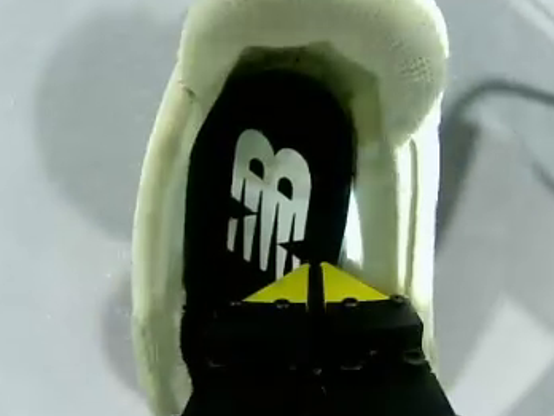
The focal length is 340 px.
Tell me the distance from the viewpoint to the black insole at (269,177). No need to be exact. 0.12 m
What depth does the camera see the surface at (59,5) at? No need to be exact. 0.14 m
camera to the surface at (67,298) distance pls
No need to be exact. 0.16 m
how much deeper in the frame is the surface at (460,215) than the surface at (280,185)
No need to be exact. 0.05 m
